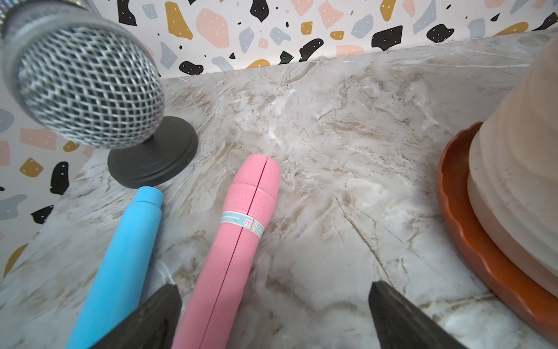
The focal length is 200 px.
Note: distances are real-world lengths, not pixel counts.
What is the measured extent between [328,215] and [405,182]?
0.089 metres

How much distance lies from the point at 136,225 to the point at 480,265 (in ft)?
0.875

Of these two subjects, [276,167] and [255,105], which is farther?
[255,105]

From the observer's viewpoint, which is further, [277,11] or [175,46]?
[175,46]

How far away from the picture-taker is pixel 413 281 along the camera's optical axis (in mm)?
150

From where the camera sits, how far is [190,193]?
22.1cm

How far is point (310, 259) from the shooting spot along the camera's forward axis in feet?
0.549

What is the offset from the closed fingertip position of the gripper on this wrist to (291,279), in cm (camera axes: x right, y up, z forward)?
(1.3, -2.4, 6.5)

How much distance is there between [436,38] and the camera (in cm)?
38.4

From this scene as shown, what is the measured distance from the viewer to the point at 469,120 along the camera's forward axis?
0.795 ft

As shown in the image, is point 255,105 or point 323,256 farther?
point 255,105

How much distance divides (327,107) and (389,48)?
0.776ft

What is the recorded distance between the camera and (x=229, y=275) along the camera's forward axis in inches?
5.33

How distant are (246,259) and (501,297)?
6.94 inches

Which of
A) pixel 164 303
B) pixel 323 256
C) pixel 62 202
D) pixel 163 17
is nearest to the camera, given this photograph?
pixel 164 303

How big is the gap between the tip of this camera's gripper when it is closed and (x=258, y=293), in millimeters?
71

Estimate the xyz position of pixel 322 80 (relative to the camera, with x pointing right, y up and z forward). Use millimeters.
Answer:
(78, 158, 326)

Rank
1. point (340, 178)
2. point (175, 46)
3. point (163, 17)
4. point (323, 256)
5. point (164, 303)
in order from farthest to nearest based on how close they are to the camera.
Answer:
1. point (175, 46)
2. point (163, 17)
3. point (340, 178)
4. point (323, 256)
5. point (164, 303)

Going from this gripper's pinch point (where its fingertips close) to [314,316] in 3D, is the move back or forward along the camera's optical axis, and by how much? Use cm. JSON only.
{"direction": "forward", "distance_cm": 4.9}

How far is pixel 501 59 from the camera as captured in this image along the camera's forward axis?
313 millimetres

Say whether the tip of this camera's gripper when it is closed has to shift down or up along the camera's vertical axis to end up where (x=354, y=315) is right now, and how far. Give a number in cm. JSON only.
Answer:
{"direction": "down", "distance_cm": 4.1}

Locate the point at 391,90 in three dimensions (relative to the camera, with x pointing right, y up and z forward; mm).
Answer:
(175, 128, 293)

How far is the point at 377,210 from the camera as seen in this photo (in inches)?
7.35

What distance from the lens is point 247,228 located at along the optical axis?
15.1 centimetres

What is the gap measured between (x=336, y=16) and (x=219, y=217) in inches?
15.05

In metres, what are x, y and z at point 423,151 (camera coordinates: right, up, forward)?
(0.168, 0.032, 0.221)

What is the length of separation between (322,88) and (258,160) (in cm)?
20.2
